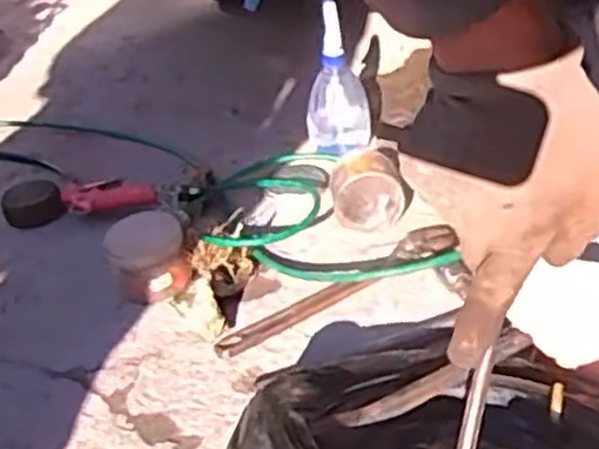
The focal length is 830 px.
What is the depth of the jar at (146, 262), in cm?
91.7
